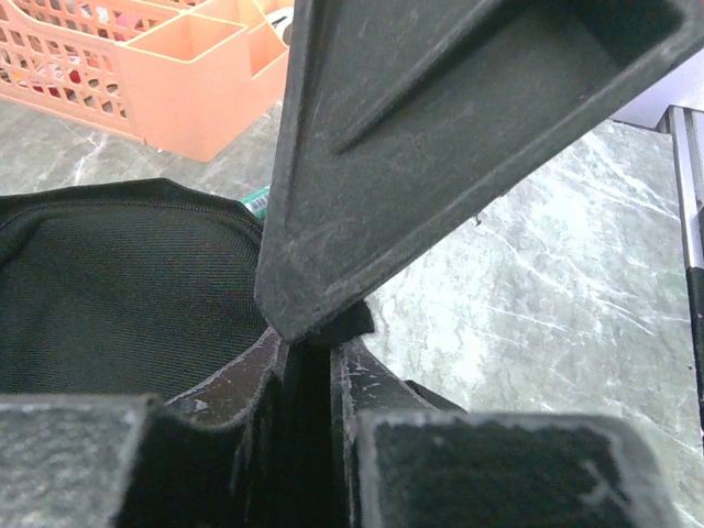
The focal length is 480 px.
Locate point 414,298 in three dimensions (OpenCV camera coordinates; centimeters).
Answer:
(4.1, 2.3, 31.9)

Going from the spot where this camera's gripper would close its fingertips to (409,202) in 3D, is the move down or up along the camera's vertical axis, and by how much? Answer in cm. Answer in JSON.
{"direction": "up", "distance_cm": 2.8}

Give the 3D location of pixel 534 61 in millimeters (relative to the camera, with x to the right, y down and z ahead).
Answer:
(27, -30, 71)

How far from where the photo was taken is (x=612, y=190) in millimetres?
419

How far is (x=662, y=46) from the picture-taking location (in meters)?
0.063

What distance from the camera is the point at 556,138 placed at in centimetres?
6.9

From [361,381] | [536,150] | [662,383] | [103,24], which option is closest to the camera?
[536,150]

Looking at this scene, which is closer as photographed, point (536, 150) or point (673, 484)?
point (536, 150)

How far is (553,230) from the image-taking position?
37.6 cm

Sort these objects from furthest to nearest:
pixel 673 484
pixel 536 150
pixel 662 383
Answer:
pixel 662 383 → pixel 673 484 → pixel 536 150

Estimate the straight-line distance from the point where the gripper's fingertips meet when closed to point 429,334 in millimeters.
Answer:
163

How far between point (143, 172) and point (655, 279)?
40.6 centimetres

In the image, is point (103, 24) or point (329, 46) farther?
point (103, 24)

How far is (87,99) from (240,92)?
140mm

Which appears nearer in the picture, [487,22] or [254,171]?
[487,22]

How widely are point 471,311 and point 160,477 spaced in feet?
0.973

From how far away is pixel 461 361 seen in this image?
0.940ft

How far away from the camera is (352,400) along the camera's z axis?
0.264 ft

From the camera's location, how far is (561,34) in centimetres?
6.9

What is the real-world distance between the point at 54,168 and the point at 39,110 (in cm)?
10.4

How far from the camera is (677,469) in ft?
0.824

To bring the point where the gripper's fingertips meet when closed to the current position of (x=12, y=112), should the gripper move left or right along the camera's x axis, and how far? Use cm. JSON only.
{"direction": "left", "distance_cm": 31.4}

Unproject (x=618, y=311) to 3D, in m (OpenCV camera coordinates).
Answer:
(0.180, 0.032, 0.324)

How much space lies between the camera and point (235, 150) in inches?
16.63

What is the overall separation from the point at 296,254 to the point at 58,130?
44.5 cm

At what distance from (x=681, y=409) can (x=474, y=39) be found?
291mm

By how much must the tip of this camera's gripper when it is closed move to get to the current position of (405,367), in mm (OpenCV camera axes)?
(42, 43, 132)
